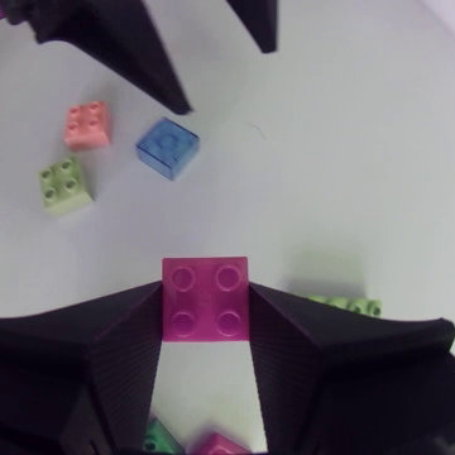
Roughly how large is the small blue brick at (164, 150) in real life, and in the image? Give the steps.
Actual size: about 3.5 cm
Endpoints: (153, 168), (181, 126)
Apparent size = sqrt((181 - 153)^2 + (168 - 126)^2) = 50 px
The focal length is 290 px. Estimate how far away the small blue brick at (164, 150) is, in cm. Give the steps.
Distance = focal length * actual size / apparent size = 290 * 3.5 / 50 = 20.3 cm
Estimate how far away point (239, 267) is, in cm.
10.0
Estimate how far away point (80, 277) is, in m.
0.17
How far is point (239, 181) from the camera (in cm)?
20.0
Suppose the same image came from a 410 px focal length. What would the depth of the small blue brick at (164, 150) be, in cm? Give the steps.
Distance = focal length * actual size / apparent size = 410 * 3.5 / 50 = 28.7 cm
